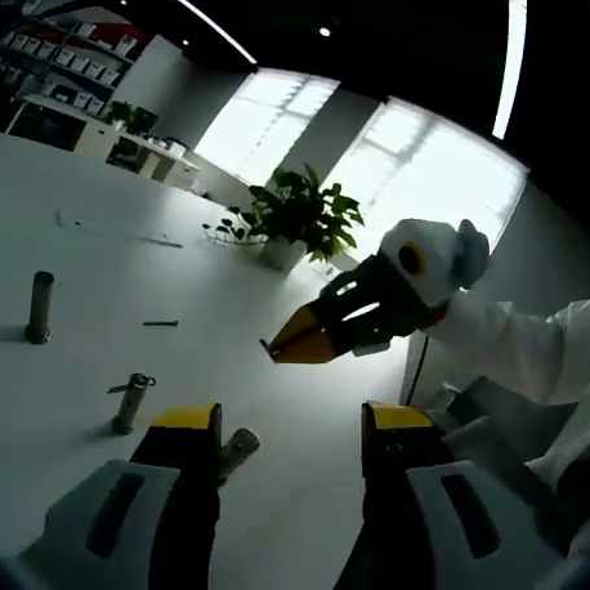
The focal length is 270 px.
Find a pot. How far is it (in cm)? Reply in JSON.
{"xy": [282, 255], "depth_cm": 90.6}
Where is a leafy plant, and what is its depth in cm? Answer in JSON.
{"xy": [293, 210], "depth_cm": 86.1}
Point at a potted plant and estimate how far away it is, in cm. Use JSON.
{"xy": [121, 112], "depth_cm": 222.0}
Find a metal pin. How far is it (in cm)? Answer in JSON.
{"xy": [138, 383], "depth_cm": 15.1}
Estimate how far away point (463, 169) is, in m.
2.073
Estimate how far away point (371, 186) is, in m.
2.514
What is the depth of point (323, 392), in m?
0.413
